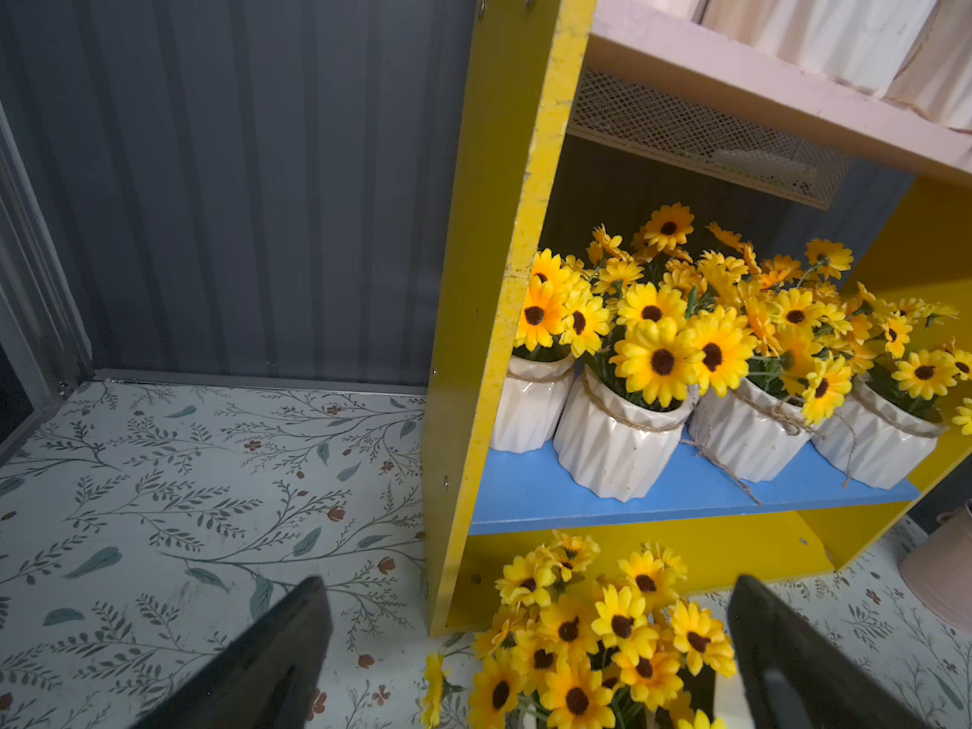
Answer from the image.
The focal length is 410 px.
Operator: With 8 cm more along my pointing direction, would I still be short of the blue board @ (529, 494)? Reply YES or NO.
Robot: YES
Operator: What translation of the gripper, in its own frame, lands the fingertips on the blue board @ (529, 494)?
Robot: right 0.2 cm, down 12.8 cm, forward 16.5 cm
